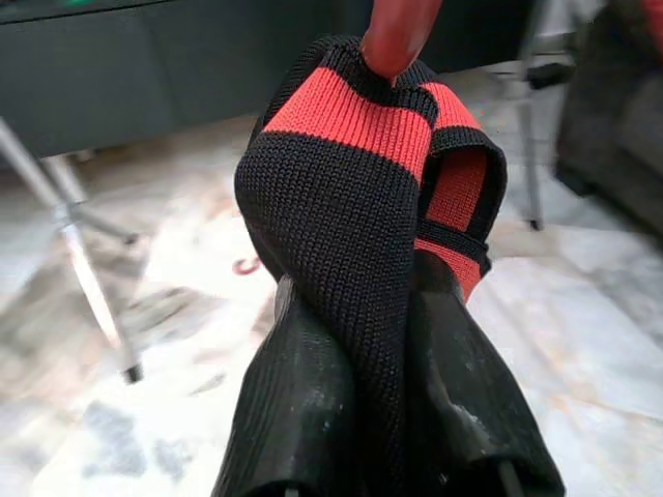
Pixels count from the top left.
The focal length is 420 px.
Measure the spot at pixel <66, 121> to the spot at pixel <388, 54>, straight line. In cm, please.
117.6
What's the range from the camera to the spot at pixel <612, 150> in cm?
99.9
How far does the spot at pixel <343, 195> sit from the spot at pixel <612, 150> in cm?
117.0
